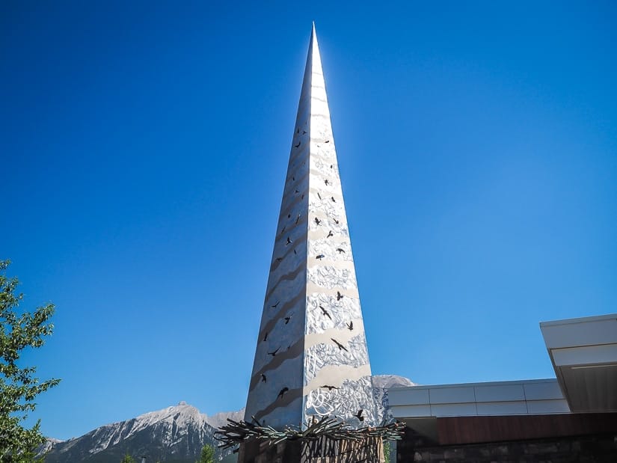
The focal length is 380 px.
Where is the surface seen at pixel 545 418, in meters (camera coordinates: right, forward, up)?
(4.39, 7.12, -3.46)

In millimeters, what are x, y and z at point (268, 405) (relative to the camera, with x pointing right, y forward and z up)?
(-268, 2549, -1155)

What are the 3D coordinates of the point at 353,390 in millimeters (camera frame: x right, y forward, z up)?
(308, 2637, -1087)

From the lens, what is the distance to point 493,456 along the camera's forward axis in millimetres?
7164

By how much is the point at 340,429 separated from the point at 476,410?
6483mm

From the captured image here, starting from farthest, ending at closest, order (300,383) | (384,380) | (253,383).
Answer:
(384,380), (253,383), (300,383)

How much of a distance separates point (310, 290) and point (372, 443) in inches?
43.0

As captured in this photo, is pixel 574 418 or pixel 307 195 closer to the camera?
pixel 307 195

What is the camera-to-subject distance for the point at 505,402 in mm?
7297

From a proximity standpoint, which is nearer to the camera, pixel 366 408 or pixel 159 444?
pixel 366 408

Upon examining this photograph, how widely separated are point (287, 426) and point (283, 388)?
0.32m

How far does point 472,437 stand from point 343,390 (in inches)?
248

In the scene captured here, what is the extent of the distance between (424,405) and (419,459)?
3.44ft

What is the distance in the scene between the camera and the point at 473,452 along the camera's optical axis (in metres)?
7.32

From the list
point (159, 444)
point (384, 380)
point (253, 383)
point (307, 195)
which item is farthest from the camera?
point (159, 444)

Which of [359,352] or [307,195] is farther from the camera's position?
[307,195]

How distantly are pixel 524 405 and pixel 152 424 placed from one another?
80251 mm

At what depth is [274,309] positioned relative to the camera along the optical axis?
10.3 ft

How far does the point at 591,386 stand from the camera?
5.29 meters

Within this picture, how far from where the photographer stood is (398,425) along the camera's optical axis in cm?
255

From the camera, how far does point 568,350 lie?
4.27 metres

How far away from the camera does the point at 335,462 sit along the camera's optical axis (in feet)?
7.02

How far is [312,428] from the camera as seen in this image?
2.12 meters
